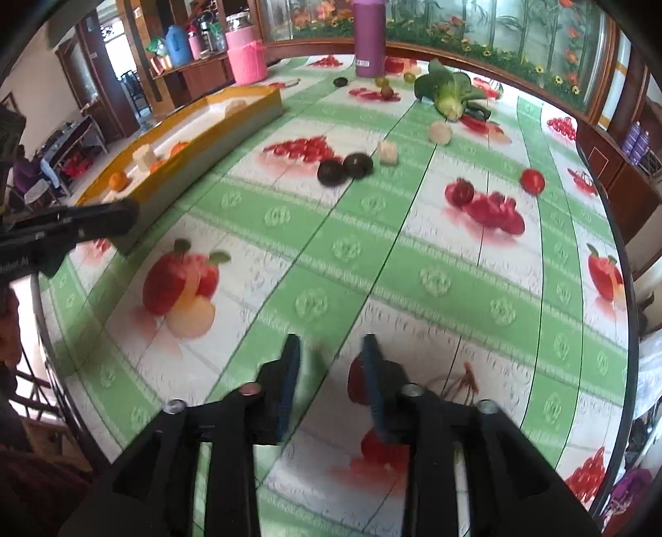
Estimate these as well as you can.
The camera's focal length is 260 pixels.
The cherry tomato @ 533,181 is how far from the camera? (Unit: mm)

About 196 millimeters

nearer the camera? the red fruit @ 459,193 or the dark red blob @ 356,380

The dark red blob

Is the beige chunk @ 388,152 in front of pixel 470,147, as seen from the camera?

Yep

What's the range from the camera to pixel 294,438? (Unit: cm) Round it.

About 12 centimeters

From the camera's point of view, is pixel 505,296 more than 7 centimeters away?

Yep

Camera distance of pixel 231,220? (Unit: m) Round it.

About 0.21 meters

